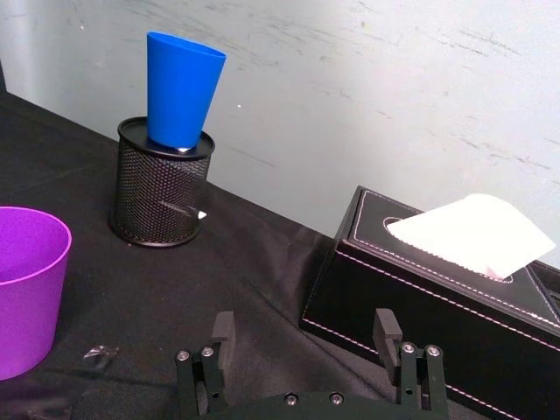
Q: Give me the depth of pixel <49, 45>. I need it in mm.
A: That's 804 mm.
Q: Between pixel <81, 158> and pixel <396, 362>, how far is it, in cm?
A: Just about 42.5 cm.
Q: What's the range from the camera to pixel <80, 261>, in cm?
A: Estimated at 28.2 cm.
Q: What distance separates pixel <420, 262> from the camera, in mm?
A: That's 256 mm.
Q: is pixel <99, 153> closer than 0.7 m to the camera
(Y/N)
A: Y.
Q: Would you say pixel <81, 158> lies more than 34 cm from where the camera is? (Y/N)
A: Y.
